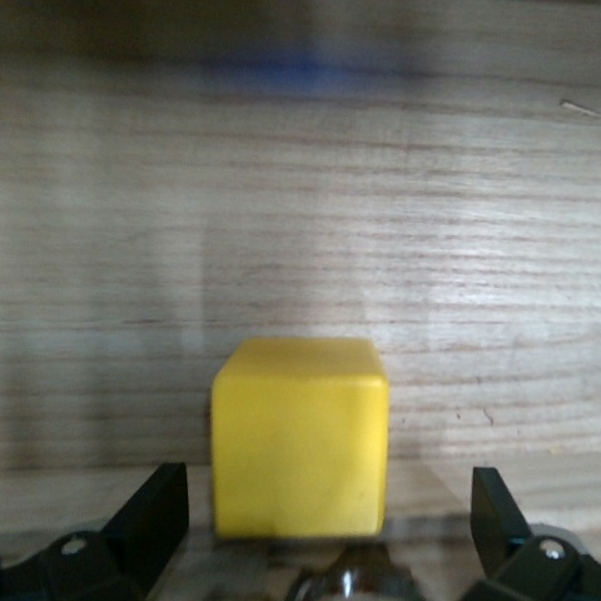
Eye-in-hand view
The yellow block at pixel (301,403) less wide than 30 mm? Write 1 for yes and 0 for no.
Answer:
0
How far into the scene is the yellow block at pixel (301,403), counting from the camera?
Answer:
13.0 cm
